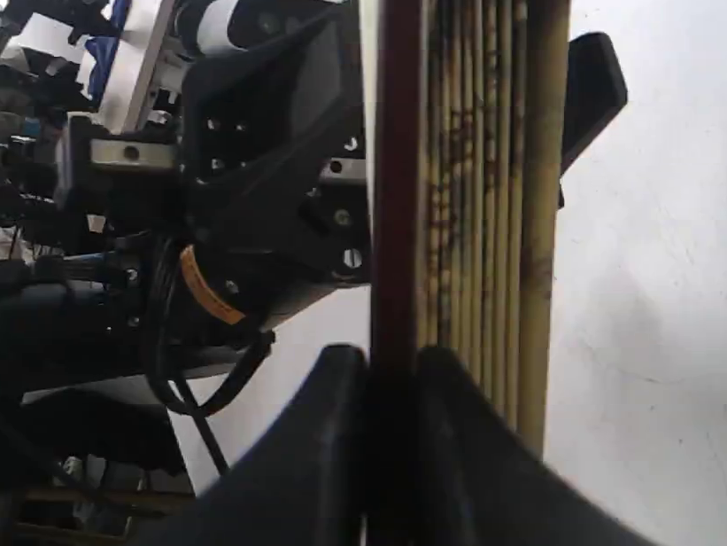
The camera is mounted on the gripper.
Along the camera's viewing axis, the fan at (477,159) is 0.13 meters out.
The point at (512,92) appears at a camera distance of 0.13 meters.
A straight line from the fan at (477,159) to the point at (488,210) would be 0.01 meters long.
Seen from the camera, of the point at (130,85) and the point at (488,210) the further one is the point at (130,85).
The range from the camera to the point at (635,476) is 0.29 meters.
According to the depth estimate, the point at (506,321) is 0.14 meters from the camera.
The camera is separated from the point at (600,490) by 0.30 meters.
